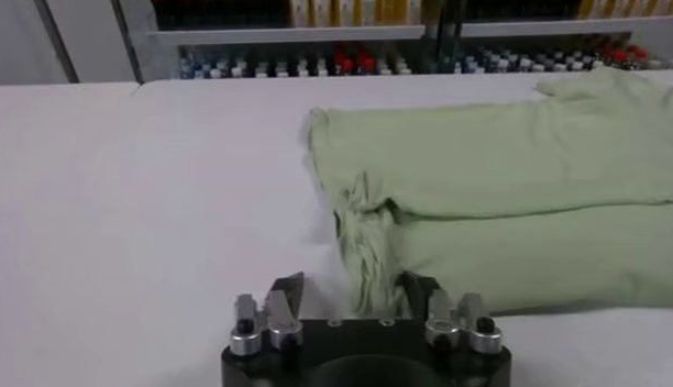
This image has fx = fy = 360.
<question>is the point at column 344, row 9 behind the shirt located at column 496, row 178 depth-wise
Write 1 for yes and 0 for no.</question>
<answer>1</answer>
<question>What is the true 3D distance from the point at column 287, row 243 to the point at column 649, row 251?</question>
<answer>Approximately 10.6 inches.</answer>
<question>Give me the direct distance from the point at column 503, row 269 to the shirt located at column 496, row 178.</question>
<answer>Approximately 4.7 inches.</answer>
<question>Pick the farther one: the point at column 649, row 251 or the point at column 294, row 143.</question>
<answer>The point at column 294, row 143.</answer>
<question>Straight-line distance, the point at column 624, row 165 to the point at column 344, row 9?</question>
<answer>Approximately 39.8 inches.</answer>
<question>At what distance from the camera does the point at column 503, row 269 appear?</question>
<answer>Approximately 10.0 inches.</answer>
